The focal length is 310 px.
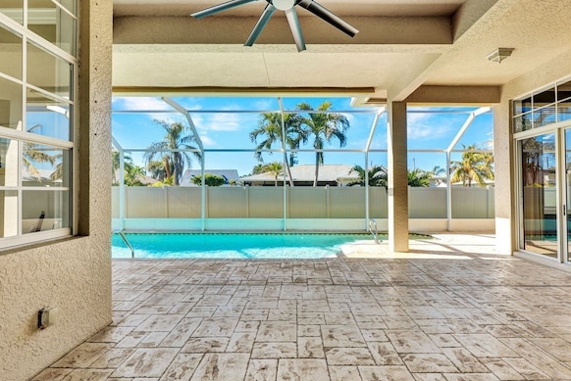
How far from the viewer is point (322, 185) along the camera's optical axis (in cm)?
1122

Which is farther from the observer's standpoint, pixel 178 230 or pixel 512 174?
pixel 178 230

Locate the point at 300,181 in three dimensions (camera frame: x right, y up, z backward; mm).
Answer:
(566, 315, -11253)

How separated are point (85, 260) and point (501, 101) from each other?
7.35m

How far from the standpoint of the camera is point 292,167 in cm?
1110

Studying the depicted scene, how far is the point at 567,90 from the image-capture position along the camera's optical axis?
15.4 ft

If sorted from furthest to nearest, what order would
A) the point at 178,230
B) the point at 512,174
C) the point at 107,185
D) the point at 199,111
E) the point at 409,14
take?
the point at 178,230
the point at 199,111
the point at 512,174
the point at 409,14
the point at 107,185

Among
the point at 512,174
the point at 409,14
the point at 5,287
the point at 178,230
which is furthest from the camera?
the point at 178,230

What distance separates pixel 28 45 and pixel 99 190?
1151 mm

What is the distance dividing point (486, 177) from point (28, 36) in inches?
511

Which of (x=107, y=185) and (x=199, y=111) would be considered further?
(x=199, y=111)

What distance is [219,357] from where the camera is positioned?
2.31 metres

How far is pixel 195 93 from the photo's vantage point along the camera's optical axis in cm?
660

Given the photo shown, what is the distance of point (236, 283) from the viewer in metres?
4.21

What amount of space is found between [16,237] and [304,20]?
3760 millimetres

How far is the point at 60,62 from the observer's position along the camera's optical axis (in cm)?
256

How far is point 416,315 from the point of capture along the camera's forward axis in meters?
3.03

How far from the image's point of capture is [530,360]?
7.13 ft

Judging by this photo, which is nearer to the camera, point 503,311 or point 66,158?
point 66,158

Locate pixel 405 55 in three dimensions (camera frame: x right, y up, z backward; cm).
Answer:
(188, 211, -482)

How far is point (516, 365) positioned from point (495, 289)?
2.00 m

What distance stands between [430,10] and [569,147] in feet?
10.3

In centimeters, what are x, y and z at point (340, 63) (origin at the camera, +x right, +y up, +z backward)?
(92, 211, -515)
